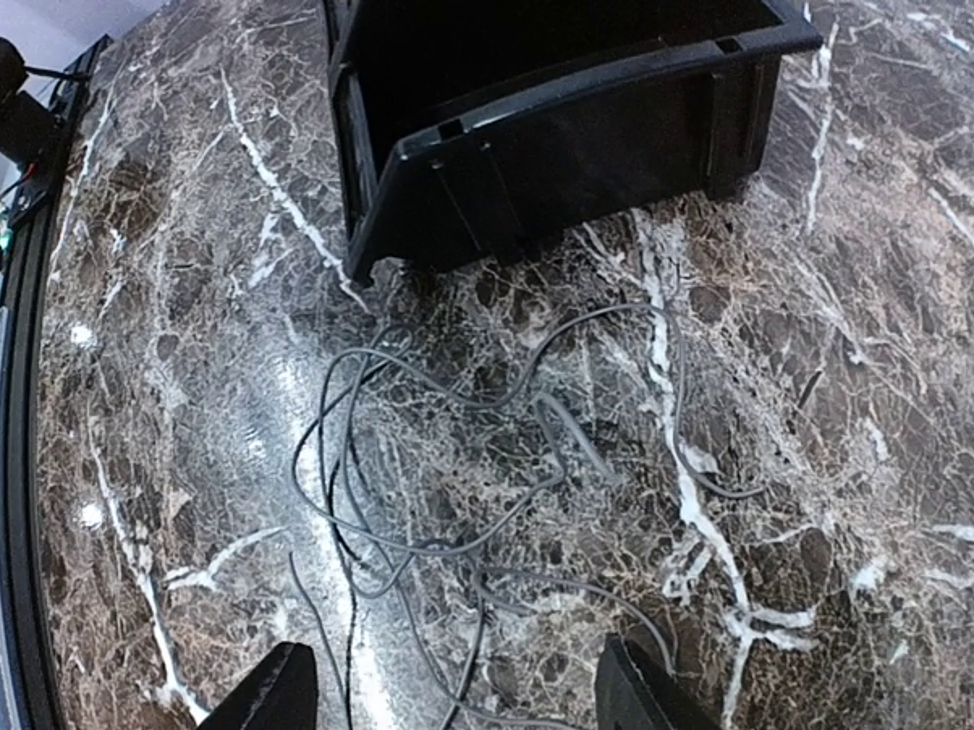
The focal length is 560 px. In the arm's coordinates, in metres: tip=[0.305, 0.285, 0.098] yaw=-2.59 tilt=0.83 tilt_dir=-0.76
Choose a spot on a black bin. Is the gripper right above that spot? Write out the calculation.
Black bin: pixel (503, 122)
Spot straight below the gripper: (529, 630)
Gap right in the image ≈ 0.013 m, ignoring height (the point only appears left of the landing spot because of the viewpoint)
Gap up in the image ≈ 0.138 m
Image right, in the arm's axes = (cos(yaw), sin(yaw)) = (cos(-2.59), sin(-2.59)) = (-0.852, -0.524)
Image up, in the arm's axes = (-sin(yaw), cos(yaw)) = (0.524, -0.852)
Move = gap right × image right + gap up × image up = 0.013 × (-0.852, -0.524) + 0.138 × (0.524, -0.852) = (0.061, -0.124) m
New position = tip + move = (0.305, 0.285) + (0.061, -0.124) = (0.366, 0.161) m
Distance to move = √(0.061² + (-0.124)²) = 0.138 m
Lined up (within 0.02 m)? 0.138 ≥ 0.02, so no
